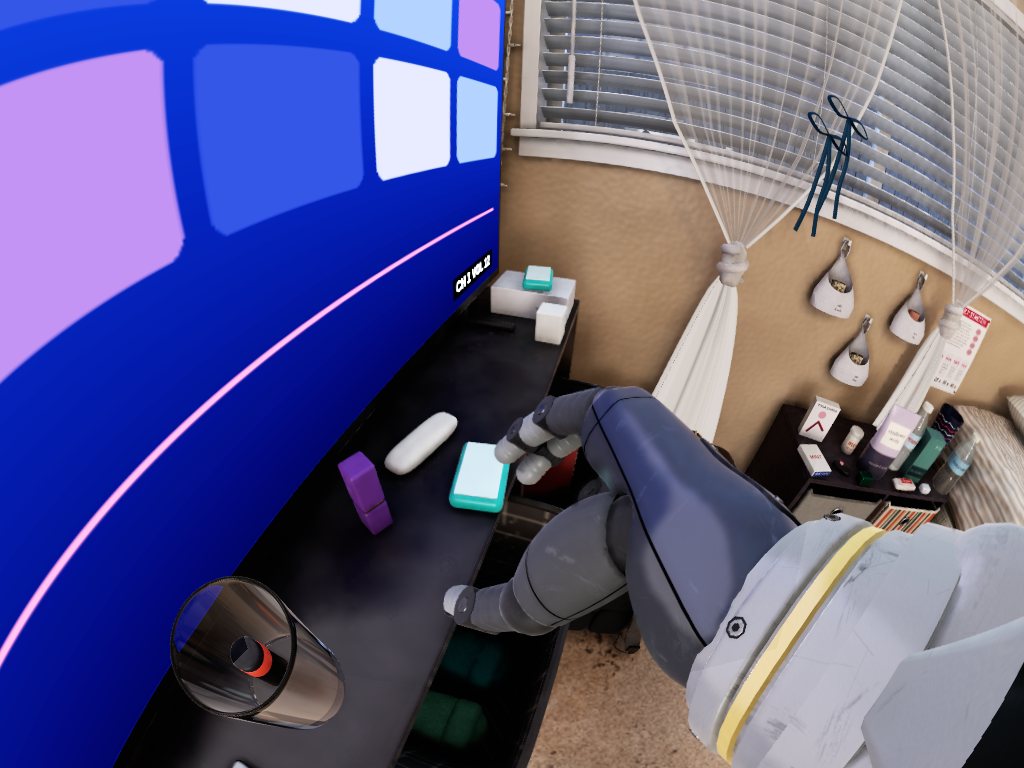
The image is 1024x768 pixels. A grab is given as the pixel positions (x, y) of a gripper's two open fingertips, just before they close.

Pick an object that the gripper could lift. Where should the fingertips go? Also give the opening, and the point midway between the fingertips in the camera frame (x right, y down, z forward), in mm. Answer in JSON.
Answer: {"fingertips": [[364, 531], [373, 459]], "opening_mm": 69, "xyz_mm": [-107, 81, 272]}

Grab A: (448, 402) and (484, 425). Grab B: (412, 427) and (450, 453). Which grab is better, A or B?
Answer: B

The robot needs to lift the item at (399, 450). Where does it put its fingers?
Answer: [[398, 434], [449, 463]]

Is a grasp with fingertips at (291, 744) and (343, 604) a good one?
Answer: No

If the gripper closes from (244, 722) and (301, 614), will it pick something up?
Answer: Yes

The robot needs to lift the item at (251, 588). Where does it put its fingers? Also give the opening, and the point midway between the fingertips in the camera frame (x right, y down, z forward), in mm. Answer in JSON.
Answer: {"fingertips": [[258, 732], [308, 617]], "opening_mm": 90, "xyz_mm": [-142, 180, 165]}

